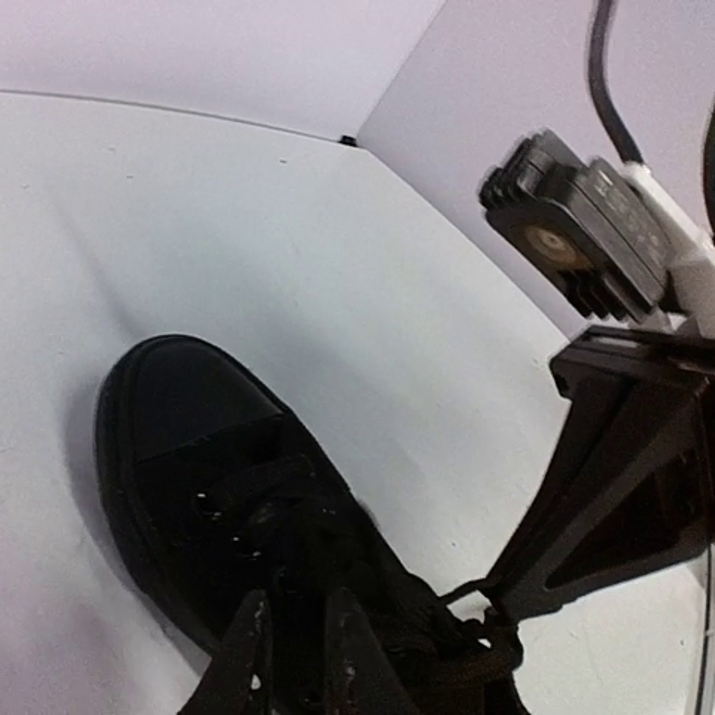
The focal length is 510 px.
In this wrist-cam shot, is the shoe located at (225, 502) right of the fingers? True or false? False.
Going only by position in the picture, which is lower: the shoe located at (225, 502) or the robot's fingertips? The robot's fingertips.
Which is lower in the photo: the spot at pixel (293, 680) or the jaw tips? The spot at pixel (293, 680).
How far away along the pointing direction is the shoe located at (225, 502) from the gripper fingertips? 1.8 in.
